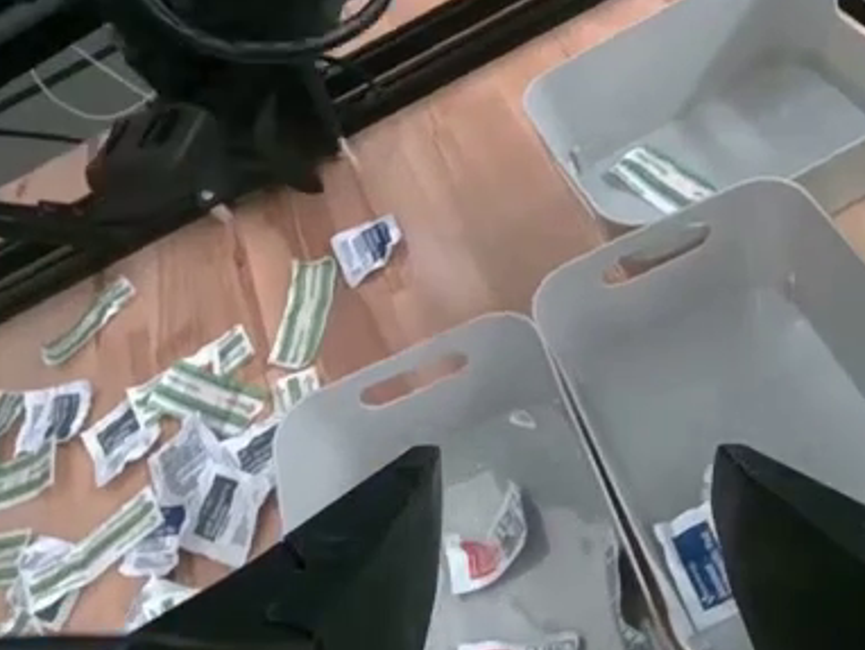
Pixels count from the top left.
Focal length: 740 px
Suppose I rotate this shot 90° counterclockwise to make it portrait. Will the green-white strip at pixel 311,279 sit higher or lower in the frame than the smaller curled packet at pixel 476,558? lower
Suppose the picture is spun 180°: on which side of the green-white strip does the smaller curled packet at pixel 476,558 land, left or right? left
If you convert top-origin pixel y to y-up coordinates using y' = height - y, which has the smaller y', the smaller curled packet at pixel 476,558 or the green-white strip? the smaller curled packet
If y grows downward from the top of the photo, does the green-white strip have a bigger y than the smaller curled packet at pixel 476,558? no
